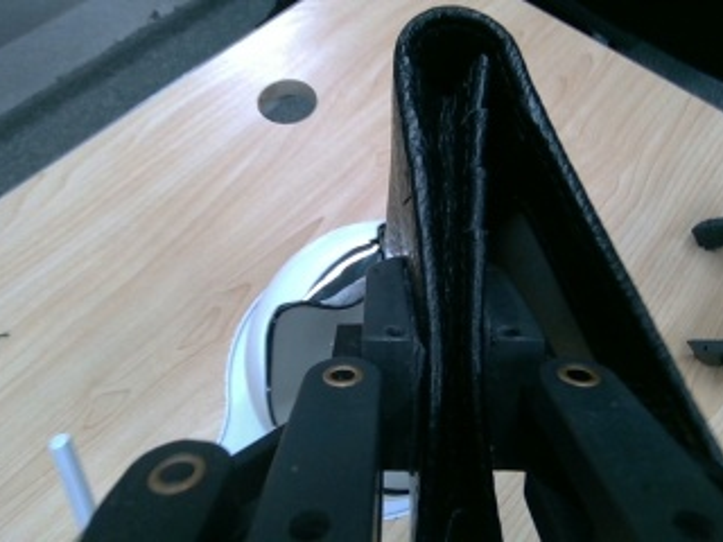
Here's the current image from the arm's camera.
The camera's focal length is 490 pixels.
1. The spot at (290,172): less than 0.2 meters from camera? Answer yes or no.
no
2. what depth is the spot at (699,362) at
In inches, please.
12 inches
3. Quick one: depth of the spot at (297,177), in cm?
38 centimeters
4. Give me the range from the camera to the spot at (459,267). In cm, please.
9 centimeters
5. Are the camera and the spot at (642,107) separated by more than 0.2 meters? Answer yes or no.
yes
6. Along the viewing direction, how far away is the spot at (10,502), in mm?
283 millimeters
